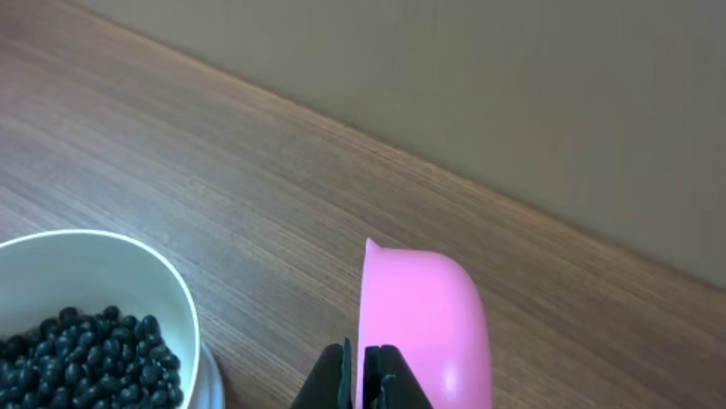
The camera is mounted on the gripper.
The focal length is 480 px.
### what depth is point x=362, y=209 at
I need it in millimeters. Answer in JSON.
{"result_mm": 422}

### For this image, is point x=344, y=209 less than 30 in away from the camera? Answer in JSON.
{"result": true}

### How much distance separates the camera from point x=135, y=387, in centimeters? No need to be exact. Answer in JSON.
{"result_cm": 27}

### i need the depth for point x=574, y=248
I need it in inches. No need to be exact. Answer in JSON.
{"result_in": 16}

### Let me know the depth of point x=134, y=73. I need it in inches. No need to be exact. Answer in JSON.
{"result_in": 21}

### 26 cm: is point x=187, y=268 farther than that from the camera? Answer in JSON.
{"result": true}

